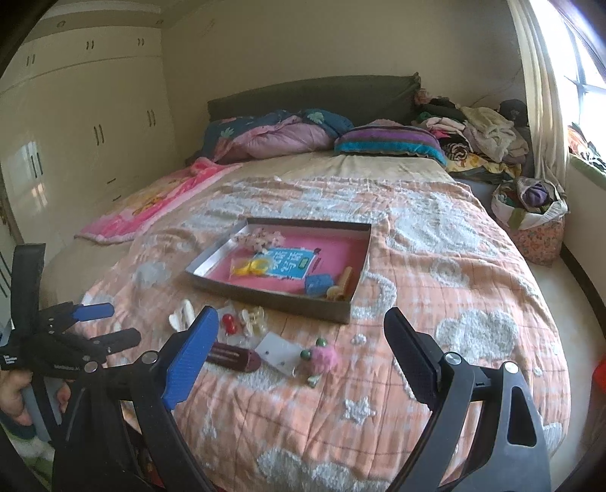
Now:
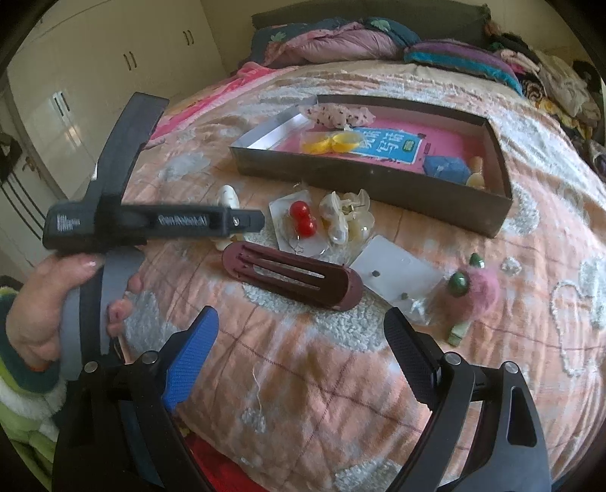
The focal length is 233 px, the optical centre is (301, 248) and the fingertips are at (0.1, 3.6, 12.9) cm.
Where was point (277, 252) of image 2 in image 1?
[216, 343]
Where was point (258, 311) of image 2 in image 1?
[208, 374]
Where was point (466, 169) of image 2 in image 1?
[331, 282]
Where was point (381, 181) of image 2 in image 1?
[272, 300]
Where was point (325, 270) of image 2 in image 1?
[240, 352]
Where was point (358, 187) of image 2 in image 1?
[259, 304]
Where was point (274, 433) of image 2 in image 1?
[221, 436]
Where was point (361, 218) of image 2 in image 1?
[260, 323]
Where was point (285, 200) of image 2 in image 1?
[220, 311]
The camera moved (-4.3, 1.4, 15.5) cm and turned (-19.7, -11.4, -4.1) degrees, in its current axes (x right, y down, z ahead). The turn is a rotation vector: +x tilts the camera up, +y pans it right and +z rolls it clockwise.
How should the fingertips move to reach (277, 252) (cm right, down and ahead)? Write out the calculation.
Same point in image 1: (216, 343)
Lens distortion: too large to triangulate
Depth ≈ 17.9 cm
Right of the camera = (x − centre x) × depth / focal length = (277 − 301) × 17.9 / 233 = -1.8 cm
Down from the camera = (y − centre y) × depth / focal length = (252 − 248) × 17.9 / 233 = 0.3 cm
From the fingertips = (right, down, depth) − fingertips = (-1.8, 0.3, 17.9) − (0.1, 3.6, 12.9) = (-1.9, -3.3, 5.0) cm
Between the fingers? no
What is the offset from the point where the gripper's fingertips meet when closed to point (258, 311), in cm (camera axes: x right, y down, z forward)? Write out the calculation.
Same point in image 1: (208, 374)
Lens distortion: too large to triangulate
Depth ≈ 16.3 cm
Right of the camera ≈ -3.1 cm
Down from the camera ≈ 4.6 cm
From the fingertips = (right, down, depth) − fingertips = (-3.1, 4.6, 16.3) − (0.1, 3.6, 12.9) = (-3.2, 1.0, 3.4) cm
Between the fingers? no
